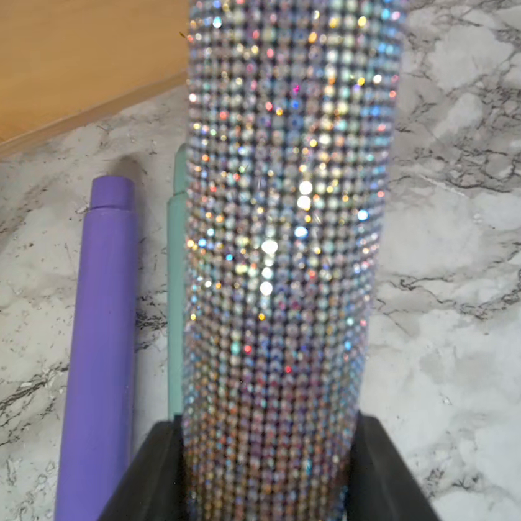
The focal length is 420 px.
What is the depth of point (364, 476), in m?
0.082
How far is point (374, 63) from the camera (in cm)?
6.2
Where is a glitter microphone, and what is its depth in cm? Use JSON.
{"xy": [292, 130], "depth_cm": 6.2}
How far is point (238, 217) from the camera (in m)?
0.065
